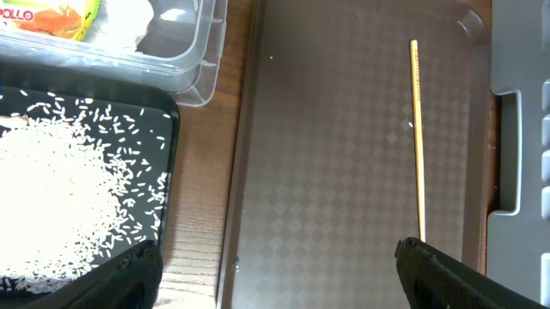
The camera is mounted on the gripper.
The gripper's remaining advance to be level with the black tray located at (x=129, y=97) is 17.5 centimetres.
To face the black tray located at (x=129, y=97) head-on, the hand should translate 13.2 centimetres to the left and 0.9 centimetres up.
Right now, the brown tray located at (x=321, y=215) is 20.6 centimetres from the gripper tips.
